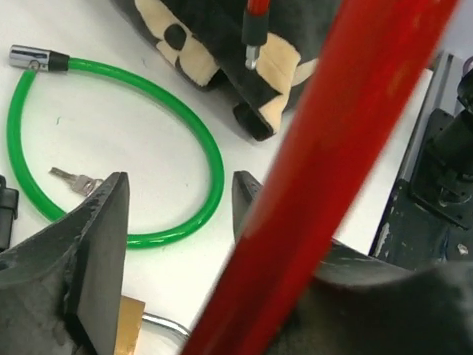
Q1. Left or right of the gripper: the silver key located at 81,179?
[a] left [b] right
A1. a

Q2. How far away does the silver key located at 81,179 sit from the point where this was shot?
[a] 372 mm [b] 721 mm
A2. a

